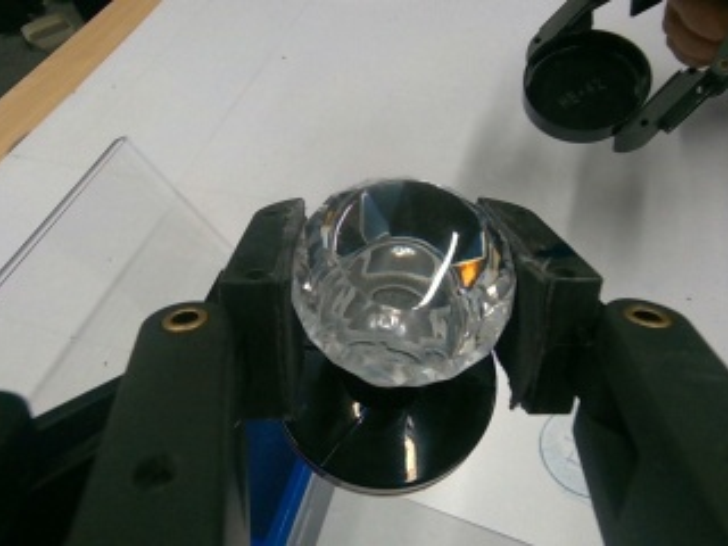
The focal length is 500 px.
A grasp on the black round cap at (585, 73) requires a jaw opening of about 5cm.
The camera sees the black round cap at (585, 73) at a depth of 22cm.
